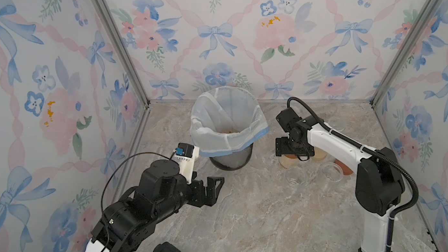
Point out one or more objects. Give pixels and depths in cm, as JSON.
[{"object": "glass jar with rice", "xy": [294, 175], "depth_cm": 97.0}, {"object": "rice pile in bag", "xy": [229, 130], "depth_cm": 105.3}]
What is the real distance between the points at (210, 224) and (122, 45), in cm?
80.1
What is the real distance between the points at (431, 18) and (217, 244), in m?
1.126
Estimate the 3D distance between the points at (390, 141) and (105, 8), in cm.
132.7
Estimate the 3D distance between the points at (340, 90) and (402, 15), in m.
0.404
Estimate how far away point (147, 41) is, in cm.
101.2
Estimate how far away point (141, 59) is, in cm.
107.4
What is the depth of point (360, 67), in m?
1.114
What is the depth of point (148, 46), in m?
1.029
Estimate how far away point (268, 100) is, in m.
1.257
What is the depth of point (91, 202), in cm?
83.4
